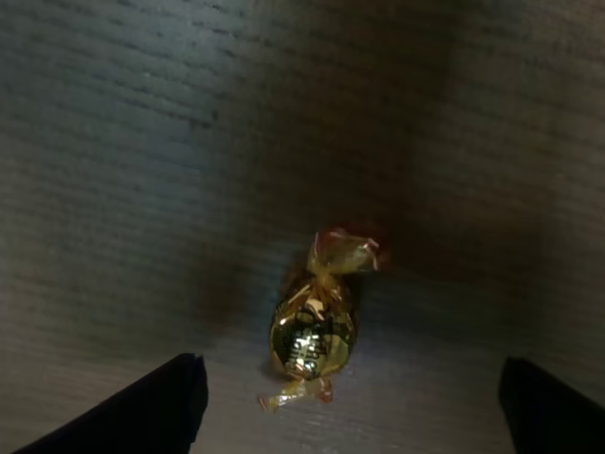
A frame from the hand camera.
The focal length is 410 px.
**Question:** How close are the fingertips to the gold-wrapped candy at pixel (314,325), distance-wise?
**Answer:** Around 1.7 cm.

